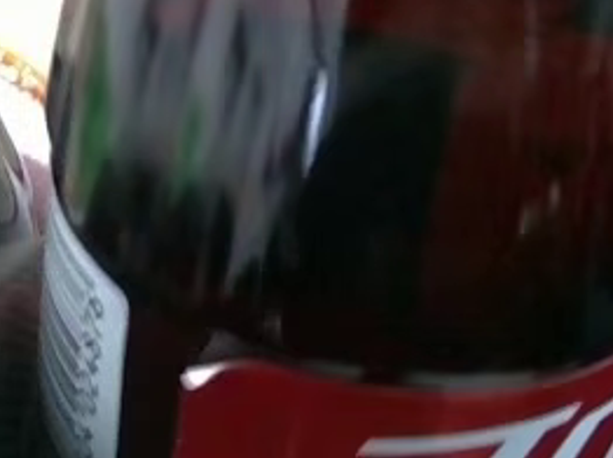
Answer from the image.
The camera is separated from pixel (136, 410) by 0.061 meters.
A string stretched from pixel (136, 410) to pixel (64, 192) would measure 0.016 meters.
In camera coordinates, pixel (141, 384) has a depth of 0.061 meters.
The depth of pixel (129, 363) is 0.060 meters.
Relative to the camera, pixel (525, 375) sits at a depth of 0.059 meters.
Pixel (71, 211) has a depth from the camera of 0.062 meters.
Pixel (64, 192) has a depth from the camera of 0.062 meters.
